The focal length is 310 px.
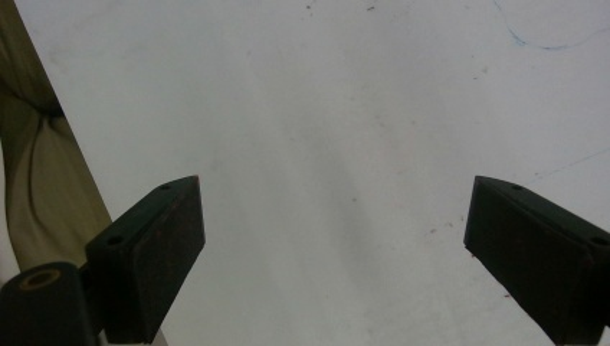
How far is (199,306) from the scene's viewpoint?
0.724ft

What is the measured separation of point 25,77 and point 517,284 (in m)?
0.481

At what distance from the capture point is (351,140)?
21.1cm

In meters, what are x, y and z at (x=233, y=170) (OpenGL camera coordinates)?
(-0.049, 0.001, -0.216)

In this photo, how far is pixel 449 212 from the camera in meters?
0.209

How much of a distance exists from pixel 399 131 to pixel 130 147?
186 mm

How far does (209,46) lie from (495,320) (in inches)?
10.59

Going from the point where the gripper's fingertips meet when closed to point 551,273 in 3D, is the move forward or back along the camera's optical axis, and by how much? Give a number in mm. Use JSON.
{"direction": "back", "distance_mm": 45}

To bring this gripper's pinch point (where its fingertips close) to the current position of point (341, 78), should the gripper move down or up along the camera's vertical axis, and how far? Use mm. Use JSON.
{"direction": "up", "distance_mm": 69}

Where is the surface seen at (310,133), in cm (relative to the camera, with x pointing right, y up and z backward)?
(0.4, 2.6, -21.2)

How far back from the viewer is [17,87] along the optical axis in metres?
0.353

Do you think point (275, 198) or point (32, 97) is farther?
point (32, 97)

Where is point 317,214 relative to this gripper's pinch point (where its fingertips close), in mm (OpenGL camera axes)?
(0, -22, -101)

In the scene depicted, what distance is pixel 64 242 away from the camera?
13.00 inches

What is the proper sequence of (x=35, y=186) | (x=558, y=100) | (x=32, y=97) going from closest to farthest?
(x=558, y=100)
(x=35, y=186)
(x=32, y=97)

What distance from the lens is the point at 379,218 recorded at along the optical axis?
0.212 metres

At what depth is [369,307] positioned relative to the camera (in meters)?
0.214

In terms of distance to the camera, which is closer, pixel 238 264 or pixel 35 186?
pixel 238 264

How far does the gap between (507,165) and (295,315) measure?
175 millimetres

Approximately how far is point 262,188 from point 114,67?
0.134m

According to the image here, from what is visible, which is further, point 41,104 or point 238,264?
point 41,104

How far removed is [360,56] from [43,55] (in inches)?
8.74

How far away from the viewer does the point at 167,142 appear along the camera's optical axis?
0.714 ft

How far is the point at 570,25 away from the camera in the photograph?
0.660ft

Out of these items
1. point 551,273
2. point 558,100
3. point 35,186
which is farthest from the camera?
point 35,186

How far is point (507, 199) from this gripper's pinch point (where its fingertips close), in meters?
0.054

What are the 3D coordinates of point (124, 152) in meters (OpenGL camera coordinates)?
(-0.127, 0.014, -0.219)
